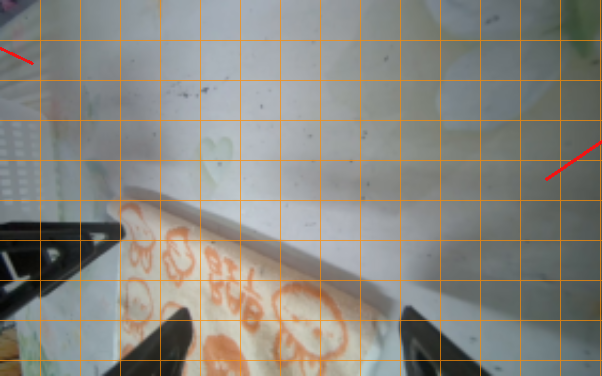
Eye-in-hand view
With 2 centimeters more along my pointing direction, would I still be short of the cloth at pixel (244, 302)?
yes
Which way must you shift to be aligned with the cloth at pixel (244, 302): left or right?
left
